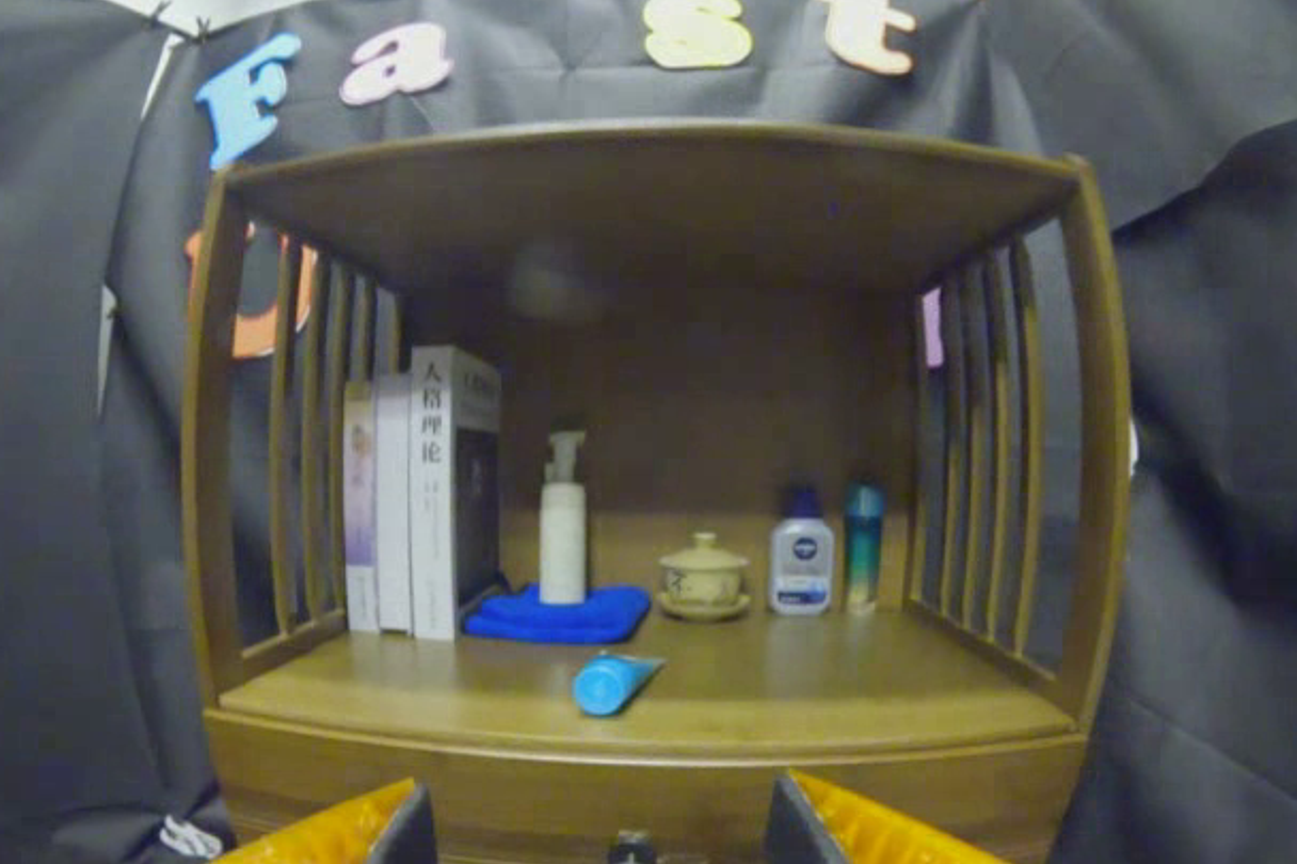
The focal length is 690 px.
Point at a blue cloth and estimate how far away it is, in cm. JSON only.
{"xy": [513, 619], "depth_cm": 56.5}
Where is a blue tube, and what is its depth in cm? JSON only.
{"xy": [609, 677], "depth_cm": 38.7}
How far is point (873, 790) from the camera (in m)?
0.33
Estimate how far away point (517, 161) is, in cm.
36.9
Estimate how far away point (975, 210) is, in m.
0.38
